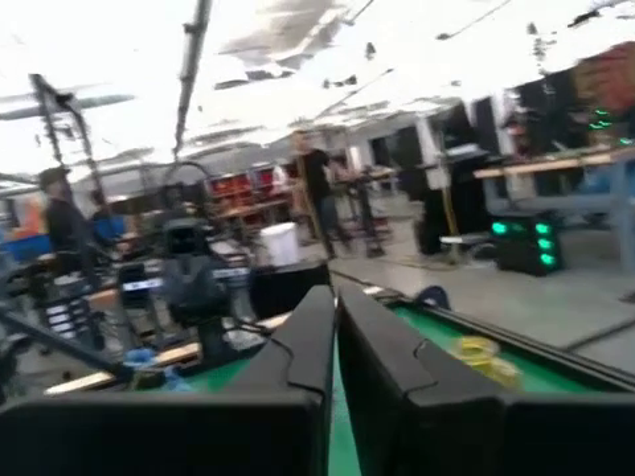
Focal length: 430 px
[request] What is the true 3D distance from the spot at [561, 303] to the spot at [380, 58]?
[reply] ~3.50 m
[request] Check whether the distance from the camera to the spot at [380, 58] exceeds 2.8 m.
[reply] Yes
[request] Work out how far the spot at [494, 206] is from the camera's viewpoint.
[reply] ~3.79 m
[request] For this image, determine the depth of the spot at [561, 303].
[reply] ~2.79 m
[request] So how far away from us is the spot at [211, 349] in this picture?
[reply] ~0.75 m
[request] The spot at [368, 78] vs the spot at [598, 83]: how much deeper into the scene is the first?
[reply] ~1.60 m
[request] What's the distance to the spot at [545, 328] from the camera position?
[reply] ~2.50 m
